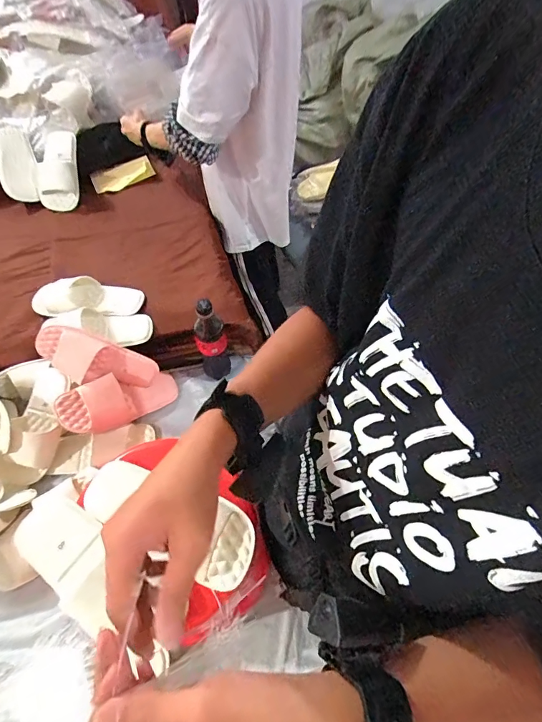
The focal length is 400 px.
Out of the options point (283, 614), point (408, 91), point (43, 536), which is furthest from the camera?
point (283, 614)

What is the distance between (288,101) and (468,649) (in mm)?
1014

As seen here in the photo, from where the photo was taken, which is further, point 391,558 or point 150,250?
point 150,250

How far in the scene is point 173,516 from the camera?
0.30 metres

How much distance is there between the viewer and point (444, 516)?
0.29 m

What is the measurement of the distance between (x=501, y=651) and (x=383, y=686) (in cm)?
10.0

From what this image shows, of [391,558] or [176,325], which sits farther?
[176,325]

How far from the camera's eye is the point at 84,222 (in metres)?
1.03

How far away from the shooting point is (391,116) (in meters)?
0.28

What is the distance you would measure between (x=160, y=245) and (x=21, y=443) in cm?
53.2

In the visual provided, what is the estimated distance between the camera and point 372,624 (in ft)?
1.01

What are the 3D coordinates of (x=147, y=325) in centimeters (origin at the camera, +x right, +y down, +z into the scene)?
(-26.9, -7.8, 87.3)

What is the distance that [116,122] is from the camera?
46.54 inches

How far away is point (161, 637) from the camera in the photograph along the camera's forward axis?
0.893ft

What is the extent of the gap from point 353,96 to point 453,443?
2.08m

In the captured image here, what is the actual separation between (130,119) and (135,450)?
0.86 m

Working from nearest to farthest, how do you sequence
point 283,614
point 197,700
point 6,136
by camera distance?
point 197,700
point 283,614
point 6,136

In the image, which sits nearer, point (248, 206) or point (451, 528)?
point (451, 528)

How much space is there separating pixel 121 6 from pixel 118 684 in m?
1.93

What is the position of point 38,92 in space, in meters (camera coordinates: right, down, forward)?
(-0.636, -0.733, 1.099)

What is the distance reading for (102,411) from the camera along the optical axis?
2.668 ft

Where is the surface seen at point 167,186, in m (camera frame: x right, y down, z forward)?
(-0.291, -0.489, 1.129)

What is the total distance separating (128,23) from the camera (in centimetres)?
141.5
